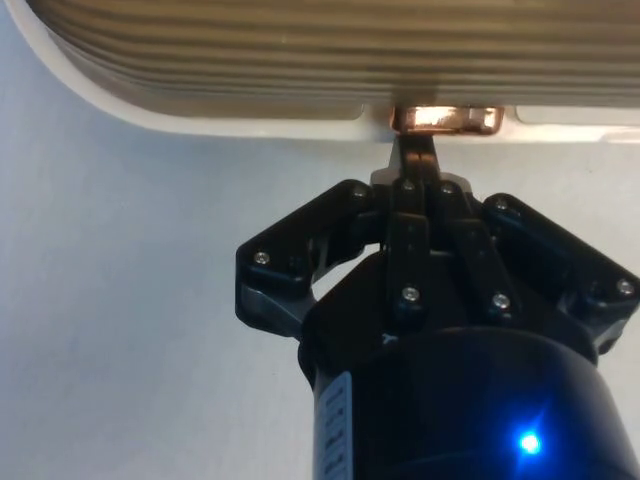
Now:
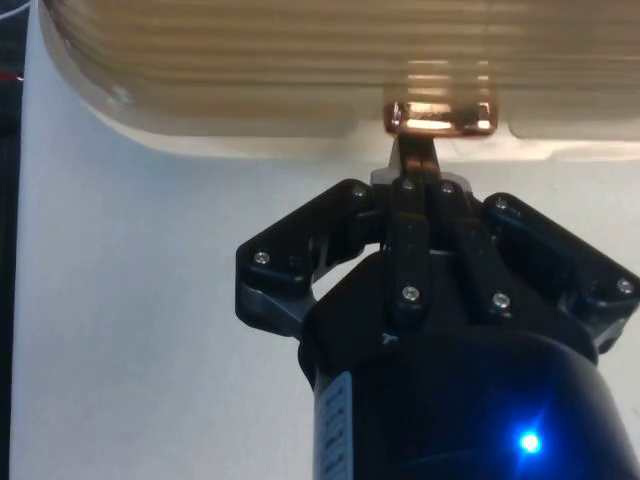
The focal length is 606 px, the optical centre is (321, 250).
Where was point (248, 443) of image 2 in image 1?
[245, 445]
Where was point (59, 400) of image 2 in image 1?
[38, 398]
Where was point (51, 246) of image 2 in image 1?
[25, 230]
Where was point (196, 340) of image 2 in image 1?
[188, 335]
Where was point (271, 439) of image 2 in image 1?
[270, 441]
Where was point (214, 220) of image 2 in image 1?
[207, 202]
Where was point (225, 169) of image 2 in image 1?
[219, 145]
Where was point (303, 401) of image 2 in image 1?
[305, 401]
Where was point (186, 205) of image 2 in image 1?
[175, 185]
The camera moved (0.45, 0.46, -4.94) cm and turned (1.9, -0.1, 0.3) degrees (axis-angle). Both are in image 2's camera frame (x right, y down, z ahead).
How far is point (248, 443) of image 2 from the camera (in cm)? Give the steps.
Match in image 1: (245, 445)
Lens distortion: small
With the camera's turn undone = (245, 445) rotated by (-1.9, 0.1, -0.3) degrees = (246, 468)
Shift in y = 468 - 443 = 25 px
Pixels from centre = 468 - 250 = 218 px
Depth = (focal length * move down - pixels from centre * move ahead) / shift = (606 * 0.46 - 218 * (-4.94)) / 25 = (278.76 - (-1076.92)) / 25 = 1355.68 / 25 = 54.2 cm
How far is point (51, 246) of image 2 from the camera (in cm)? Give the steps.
Match in image 1: (25, 230)
Lens distortion: small
With the camera's turn undone = (25, 230) rotated by (-1.9, 0.1, -0.3) degrees = (26, 252)
Shift in x = 26 - 51 = -25 px
Pixels from centre = 26 - 321 = -295 px
Depth = (focal length * move right - pixels from centre * move ahead) / shift = (606 * 0.45 - (-295) * (-4.94)) / (-25) = (272.7 - 1457.3) / (-25) = -1184.6 / (-25) = 47.4 cm
